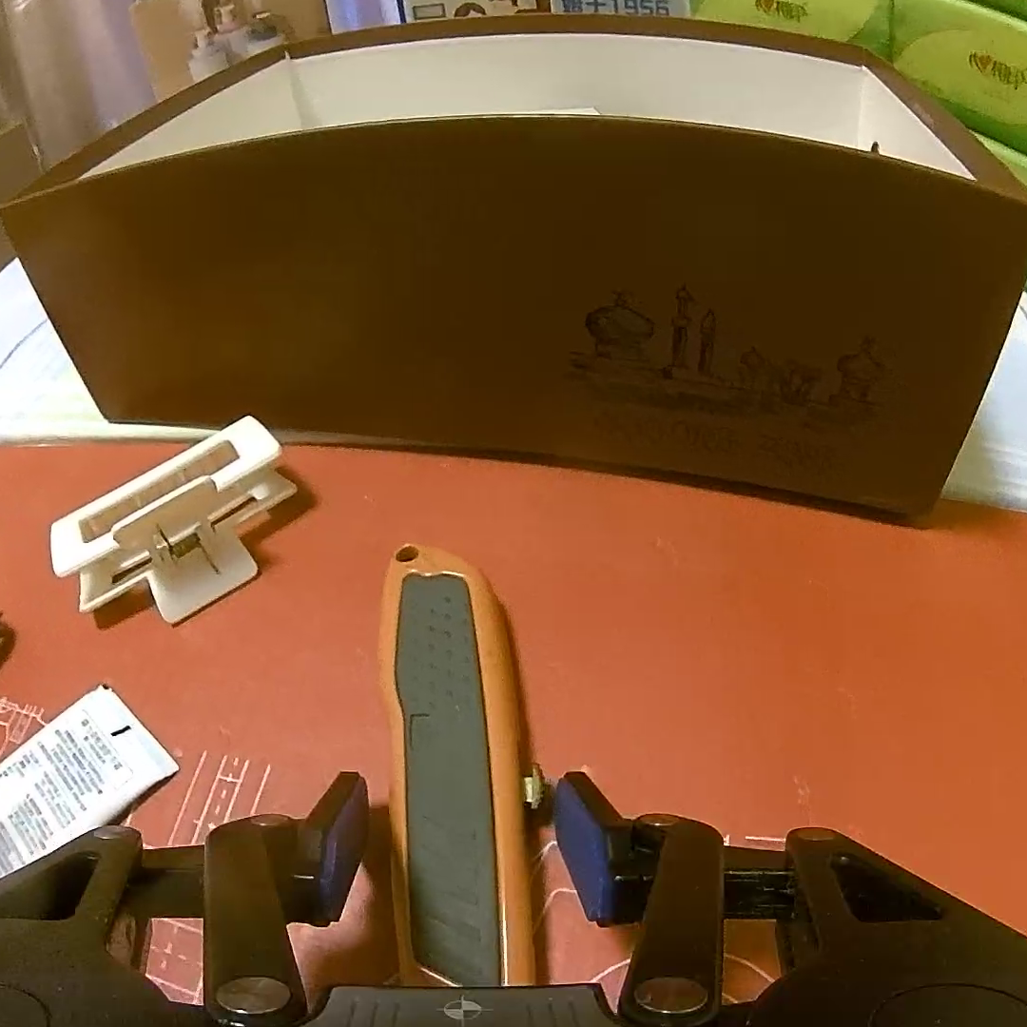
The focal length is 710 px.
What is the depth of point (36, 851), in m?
0.168
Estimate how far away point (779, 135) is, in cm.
12.5
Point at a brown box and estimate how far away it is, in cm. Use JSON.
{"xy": [519, 277], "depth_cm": 18.2}
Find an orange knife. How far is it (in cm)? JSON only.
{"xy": [453, 771], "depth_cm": 14.4}
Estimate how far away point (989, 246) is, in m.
0.123
